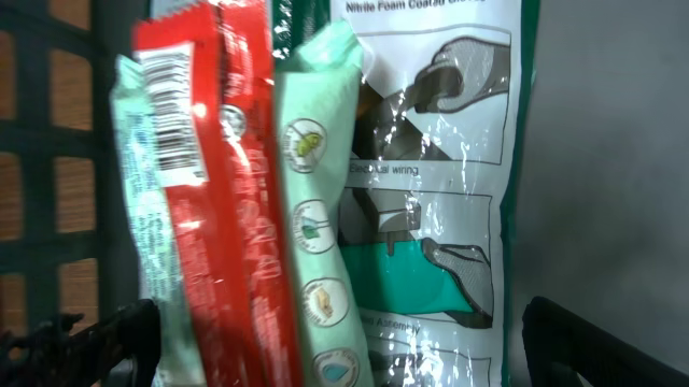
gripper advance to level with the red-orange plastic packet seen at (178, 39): 1.7 centimeters
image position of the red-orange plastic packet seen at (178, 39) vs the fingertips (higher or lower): higher
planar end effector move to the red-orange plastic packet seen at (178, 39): 3.8 centimeters to the left and 6.9 centimeters up
